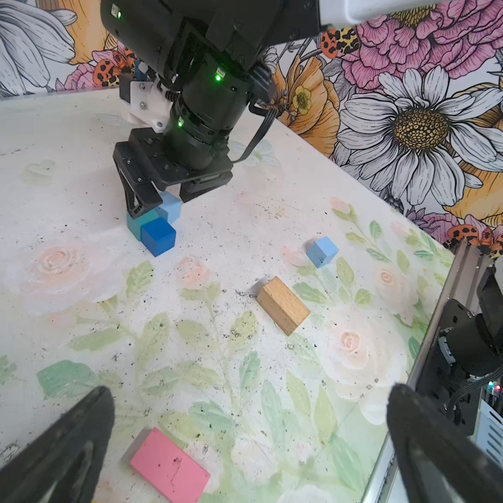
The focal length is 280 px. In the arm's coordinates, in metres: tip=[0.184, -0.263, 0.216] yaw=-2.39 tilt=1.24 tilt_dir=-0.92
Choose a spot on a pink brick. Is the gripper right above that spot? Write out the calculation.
Pink brick: at (170, 465)
Where the gripper would land: (183, 479)
Gap right in the image ≈ -0.012 m
Gap up in the image ≈ 0.008 m
Image right, in the arm's axes = (cos(yaw), sin(yaw)) = (cos(-2.39), sin(-2.39)) = (-0.731, -0.683)
Image up, in the arm's axes = (-sin(yaw), cos(yaw)) = (0.683, -0.731)
Move = gap right × image right + gap up × image up = -0.012 × (-0.731, -0.683) + 0.008 × (0.683, -0.731) = (0.014, 0.002) m
Target = tip + move = (0.184, -0.263) + (0.014, 0.002) = (0.198, -0.261) m
Length of the move = √(0.014² + 0.002²) = 0.014 m
Lined up (within 0.02 m)? 0.014 < 0.02, so yes
